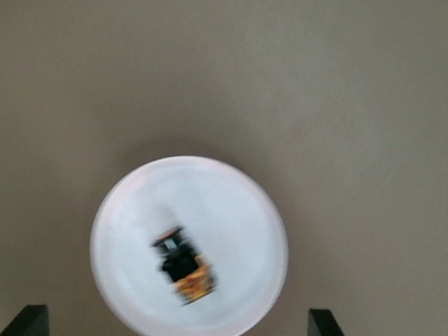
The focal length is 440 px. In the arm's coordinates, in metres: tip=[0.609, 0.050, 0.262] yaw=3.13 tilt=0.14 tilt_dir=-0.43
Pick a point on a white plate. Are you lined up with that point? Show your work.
White plate: at (229, 219)
Spot straight below the gripper: (232, 205)
Error right in the image ≈ -0.003 m
Error up in the image ≈ -0.013 m
Image right, in the arm's axes = (cos(yaw), sin(yaw)) = (cos(3.13), sin(3.13)) = (-1.000, 0.012)
Image up, in the arm's axes = (-sin(yaw), cos(yaw)) = (-0.012, -1.000)
Move = error right × image right + error up × image up = -0.003 × (-1.000, 0.012) + (-0.013) × (-0.012, -1.000) = (0.003, 0.013) m
Target = tip + move = (0.609, 0.050) + (0.003, 0.013) = (0.612, 0.063) m
Length of the move = √(0.003² + 0.013²) = 0.013 m
Lined up (within 0.02 m)? 0.013 < 0.02, so yes
